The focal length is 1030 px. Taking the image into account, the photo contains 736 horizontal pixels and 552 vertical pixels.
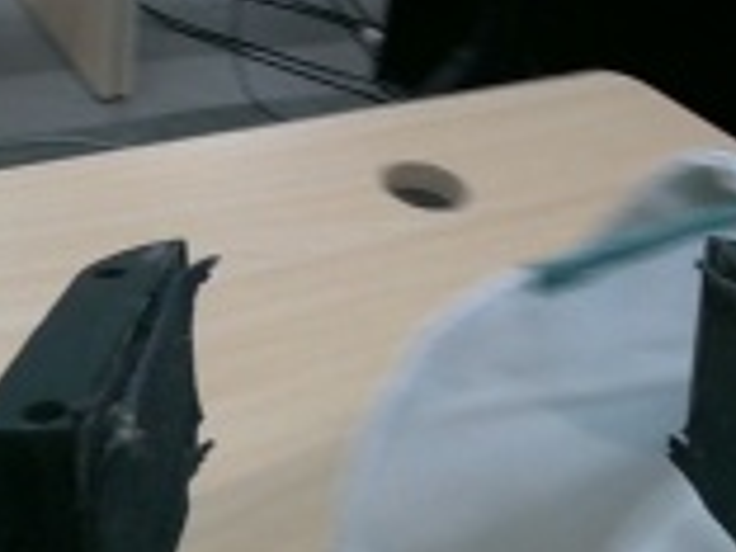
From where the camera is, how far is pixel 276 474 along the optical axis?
1.300 feet

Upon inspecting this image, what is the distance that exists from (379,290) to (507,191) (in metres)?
0.135

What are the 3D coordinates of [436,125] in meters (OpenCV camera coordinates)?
(0.043, -0.097, 0.652)

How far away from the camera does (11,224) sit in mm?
507

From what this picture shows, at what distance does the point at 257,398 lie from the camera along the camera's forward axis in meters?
0.429

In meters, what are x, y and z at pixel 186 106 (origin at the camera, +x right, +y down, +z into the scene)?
(-0.372, -0.349, 2.088)

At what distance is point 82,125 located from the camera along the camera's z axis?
1977 millimetres

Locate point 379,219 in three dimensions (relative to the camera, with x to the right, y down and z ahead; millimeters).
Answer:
(6, -31, 554)

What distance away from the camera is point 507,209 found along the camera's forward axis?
0.577 meters

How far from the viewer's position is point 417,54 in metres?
1.685

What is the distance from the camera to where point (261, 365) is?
0.446 meters

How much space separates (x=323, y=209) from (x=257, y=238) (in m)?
0.047

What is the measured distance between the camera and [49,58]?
2177mm

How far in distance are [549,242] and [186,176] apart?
201 mm

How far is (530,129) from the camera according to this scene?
0.667 metres
